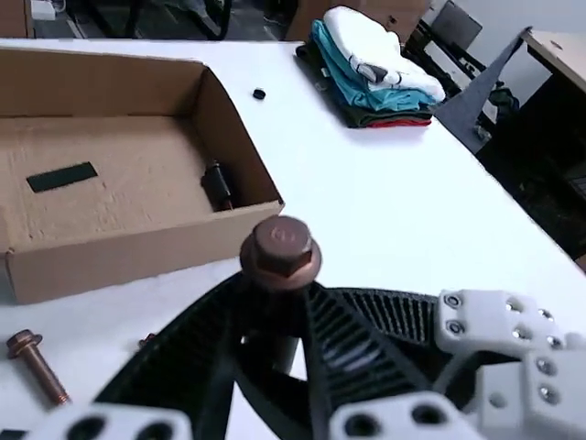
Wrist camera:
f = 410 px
Which is closer to where the photo was taken from, the bolt located at column 281, row 250 or the spot at column 112, row 30?
(A) the bolt located at column 281, row 250 (B) the spot at column 112, row 30
(A)
How far does the spot at column 124, row 176 lie from the point of view of this shot?
(A) 384.8 centimeters (B) 80.0 centimeters (C) 36.5 centimeters (D) 175.4 centimeters
(C)
Distance from the bolt located at column 281, row 250 to the spot at column 53, row 187?
(A) 17.7 centimeters (B) 10.7 centimeters (C) 29.4 centimeters (D) 48.9 centimeters
(C)
Is the spot at column 199, row 31 out past 400 centimeters from the camera?
(A) Yes (B) No
(B)
Let me know the depth of the spot at column 53, row 187.
(A) 72.9 centimeters (B) 15.3 centimeters (C) 7.0 centimeters (D) 33.4 centimeters
(D)
need distance the spot at column 61, row 191 to the spot at column 112, row 30
(A) 408.1 centimeters (B) 204.8 centimeters (C) 813.5 centimeters
(B)
what's the real distance the spot at column 199, row 31 to the spot at column 508, row 23
(A) 183.8 centimeters (B) 49.3 centimeters (C) 76.4 centimeters (D) 118.5 centimeters
(A)
